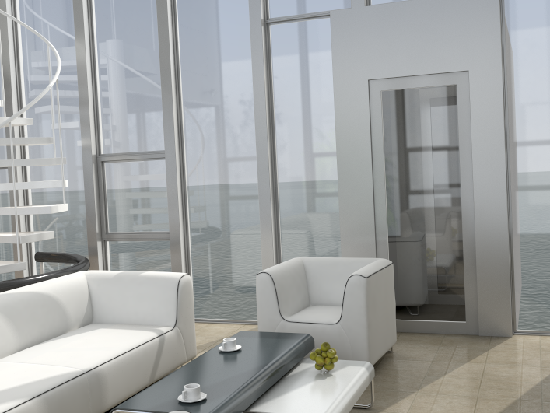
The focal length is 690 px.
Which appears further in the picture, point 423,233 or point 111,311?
point 423,233

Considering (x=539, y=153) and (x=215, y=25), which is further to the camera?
(x=215, y=25)

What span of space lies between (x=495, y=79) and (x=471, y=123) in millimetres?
379

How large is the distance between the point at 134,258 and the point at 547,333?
148 inches

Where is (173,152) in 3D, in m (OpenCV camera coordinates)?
(-0.93, -0.50, 6.35)

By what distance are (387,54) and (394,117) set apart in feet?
1.67

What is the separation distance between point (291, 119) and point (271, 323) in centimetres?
202

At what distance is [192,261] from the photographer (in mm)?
6492

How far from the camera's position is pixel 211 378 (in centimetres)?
347

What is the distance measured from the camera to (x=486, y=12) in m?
5.30

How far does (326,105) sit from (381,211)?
1.04 metres

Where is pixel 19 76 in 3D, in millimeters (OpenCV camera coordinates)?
(-2611, -1330, 7031)

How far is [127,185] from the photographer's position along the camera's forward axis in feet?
21.9

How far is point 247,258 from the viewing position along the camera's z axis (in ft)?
20.6

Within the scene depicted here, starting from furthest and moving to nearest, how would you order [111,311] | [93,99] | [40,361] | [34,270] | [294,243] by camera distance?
[34,270] > [93,99] > [294,243] > [111,311] > [40,361]

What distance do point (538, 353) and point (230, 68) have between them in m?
3.47

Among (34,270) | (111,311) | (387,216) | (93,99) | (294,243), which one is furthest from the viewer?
(34,270)

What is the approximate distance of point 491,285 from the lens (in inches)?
214

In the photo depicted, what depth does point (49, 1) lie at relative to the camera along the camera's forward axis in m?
6.84

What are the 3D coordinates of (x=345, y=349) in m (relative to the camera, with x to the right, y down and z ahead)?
(0.46, 0.94, 4.57)

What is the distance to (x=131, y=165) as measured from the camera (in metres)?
6.65

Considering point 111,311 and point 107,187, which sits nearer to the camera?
point 111,311

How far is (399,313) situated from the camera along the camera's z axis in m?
5.75
